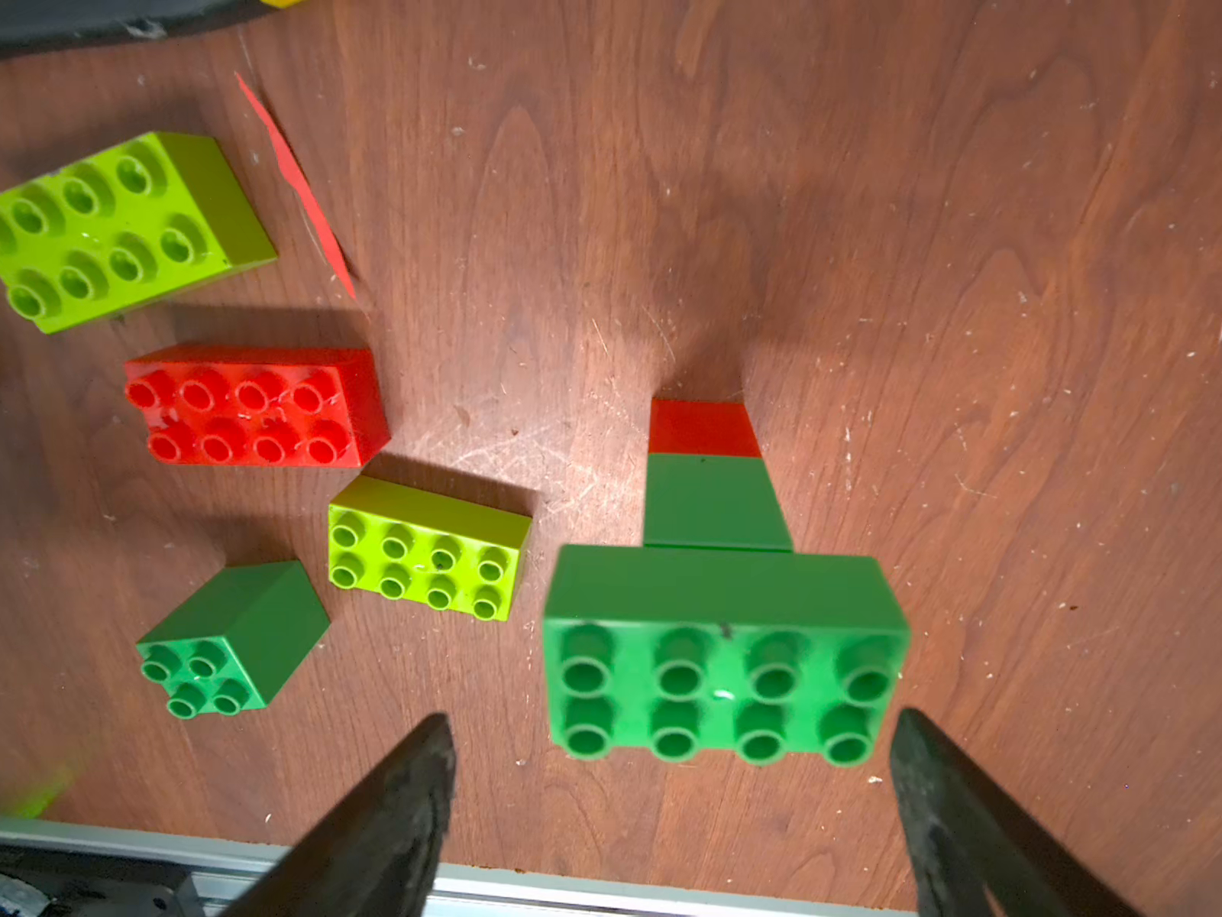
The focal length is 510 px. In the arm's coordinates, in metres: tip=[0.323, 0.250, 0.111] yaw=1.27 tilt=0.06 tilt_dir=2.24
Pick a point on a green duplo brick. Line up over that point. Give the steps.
Green duplo brick: at (722, 636)
Where the gripper would land: (679, 742)
Error right in the picture ≈ 0.006 m
Error up in the picture ≈ 0.027 m
Picture right, in the arm's axes = (cos(yaw), sin(yaw)) = (cos(1.27), sin(1.27)) = (0.296, 0.955)
Picture up, in the arm's axes = (-sin(yaw), cos(yaw)) = (-0.955, 0.296)
Move = error right × picture right + error up × picture up = 0.006 × (0.296, 0.955) + 0.027 × (-0.955, 0.296) = (-0.024, 0.014) m
Goal = tip + move = (0.323, 0.250) + (-0.024, 0.014) = (0.299, 0.264) m
Length of the move = √((-0.024)² + 0.014²) = 0.028 m
Lined up before the move (within 0.02 m)? 0.028 ≥ 0.02, so no
